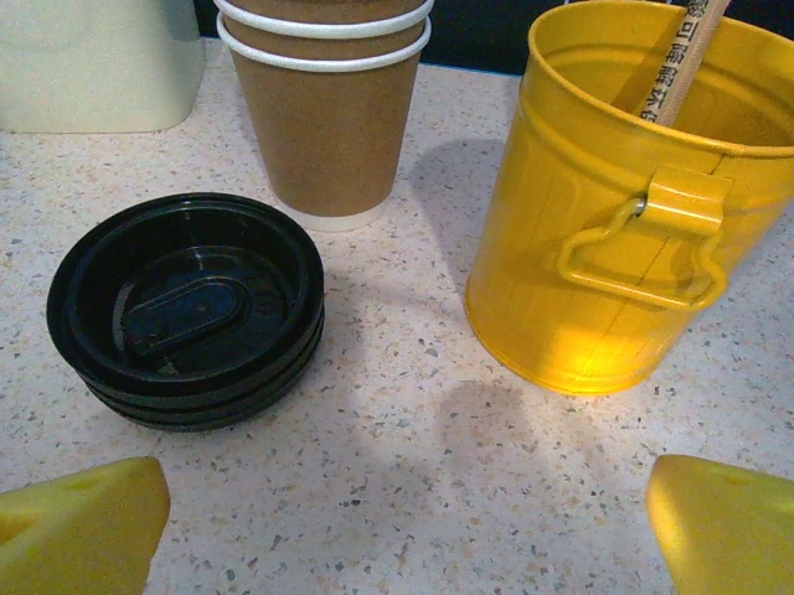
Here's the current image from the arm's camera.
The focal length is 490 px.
Quick check: fingertips to the yellow metal pail at pixel <620, 236>, along the approach axis, how far? Use cm. 5.9 cm.
Distance between end-effector fingertips and the wooden stick at pixel <689, 51>? Use cm. 16.9 cm.
The gripper must shift which way to line up with the yellow metal pail at pixel <620, 236>, left or right? Right.
Which way in the onboard image, up or down, gets the tool pointing at the yellow metal pail at pixel <620, 236>? Up.
